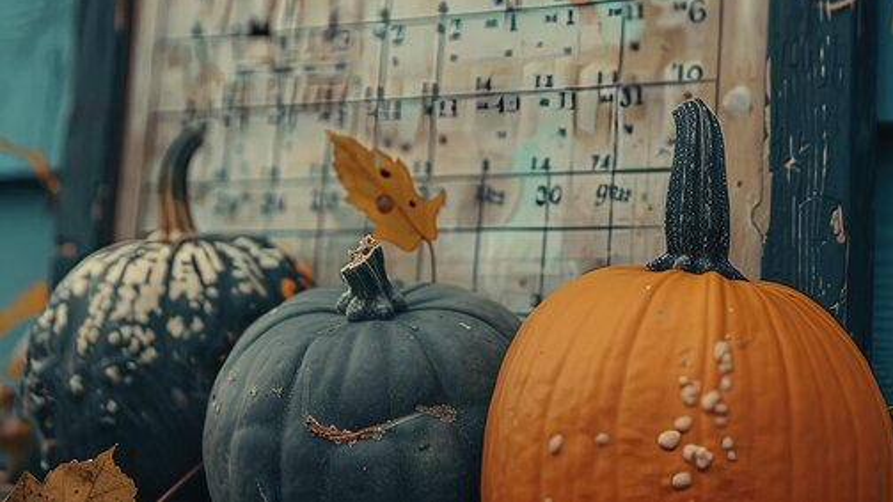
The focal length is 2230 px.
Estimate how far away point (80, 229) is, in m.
1.286
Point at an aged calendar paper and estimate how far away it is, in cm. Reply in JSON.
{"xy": [464, 39], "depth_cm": 119.1}
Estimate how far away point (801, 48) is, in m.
1.076
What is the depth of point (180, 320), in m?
1.104
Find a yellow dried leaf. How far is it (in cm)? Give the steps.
Pixel: (384, 194)
Endpoints: (329, 132), (430, 242)
Apparent span = √((430 - 329)² + (242 - 132)²) = 149 px
Actual span ≈ 7.3 cm
Depth = focal length × actual span / apparent span = 2230 × 7.3 / 149 = 109.3 cm
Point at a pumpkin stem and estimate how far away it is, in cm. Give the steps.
Pixel: (698, 197)
Endpoints: (696, 100), (698, 272)
Apparent span = √((698 - 696)² + (272 - 100)²) = 172 px
Actual span ≈ 7.6 cm
Depth = focal length × actual span / apparent span = 2230 × 7.6 / 172 = 98.5 cm
